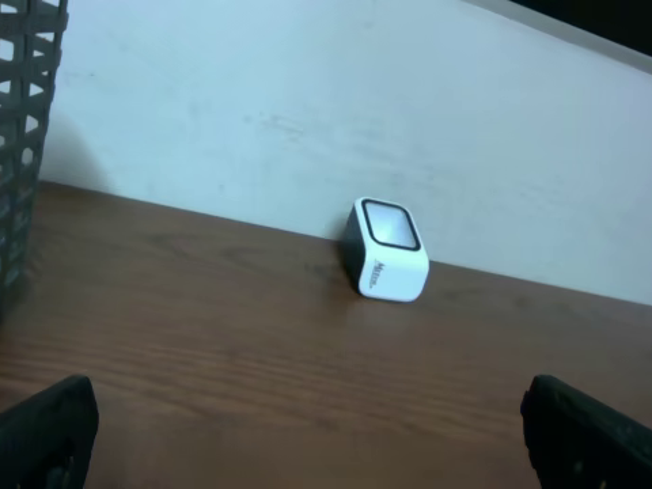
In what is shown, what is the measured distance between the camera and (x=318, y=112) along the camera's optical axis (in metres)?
0.568

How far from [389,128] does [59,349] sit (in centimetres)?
46.1

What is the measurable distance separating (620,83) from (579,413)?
0.714 metres

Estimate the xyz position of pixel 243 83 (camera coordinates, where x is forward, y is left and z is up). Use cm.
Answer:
(53.5, 10.1, 19.7)

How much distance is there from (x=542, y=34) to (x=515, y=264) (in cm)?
35.2

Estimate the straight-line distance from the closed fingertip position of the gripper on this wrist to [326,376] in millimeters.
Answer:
311

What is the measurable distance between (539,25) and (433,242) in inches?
12.67

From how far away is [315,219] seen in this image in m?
0.641

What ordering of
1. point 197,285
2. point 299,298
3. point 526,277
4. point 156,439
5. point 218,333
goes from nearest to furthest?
point 156,439
point 218,333
point 197,285
point 299,298
point 526,277

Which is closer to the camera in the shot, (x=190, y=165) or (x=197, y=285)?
(x=197, y=285)

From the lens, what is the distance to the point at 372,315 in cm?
51.2

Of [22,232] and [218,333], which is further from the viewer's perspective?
[218,333]

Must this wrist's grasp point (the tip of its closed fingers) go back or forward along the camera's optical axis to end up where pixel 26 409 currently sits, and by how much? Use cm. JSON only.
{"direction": "back", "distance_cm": 2.1}

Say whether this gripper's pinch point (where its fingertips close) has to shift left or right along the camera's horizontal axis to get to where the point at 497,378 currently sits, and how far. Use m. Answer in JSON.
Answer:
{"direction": "right", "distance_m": 0.190}

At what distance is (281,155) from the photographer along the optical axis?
0.587m

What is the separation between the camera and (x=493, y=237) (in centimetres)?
71.6

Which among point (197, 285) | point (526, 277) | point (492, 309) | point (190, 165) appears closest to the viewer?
point (197, 285)

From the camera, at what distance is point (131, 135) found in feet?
1.759

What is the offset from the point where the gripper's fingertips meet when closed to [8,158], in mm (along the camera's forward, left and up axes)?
(156, 183, 85)

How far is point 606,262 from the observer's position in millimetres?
787

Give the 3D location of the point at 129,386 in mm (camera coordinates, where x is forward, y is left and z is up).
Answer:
(315, 144, -104)

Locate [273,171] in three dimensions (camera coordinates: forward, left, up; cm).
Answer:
(59.5, 7.1, 9.8)

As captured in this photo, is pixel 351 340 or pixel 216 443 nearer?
pixel 216 443

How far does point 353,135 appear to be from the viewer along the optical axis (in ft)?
1.944

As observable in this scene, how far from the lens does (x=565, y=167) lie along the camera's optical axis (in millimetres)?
680

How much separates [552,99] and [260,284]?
1.564 feet

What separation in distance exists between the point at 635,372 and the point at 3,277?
0.715m
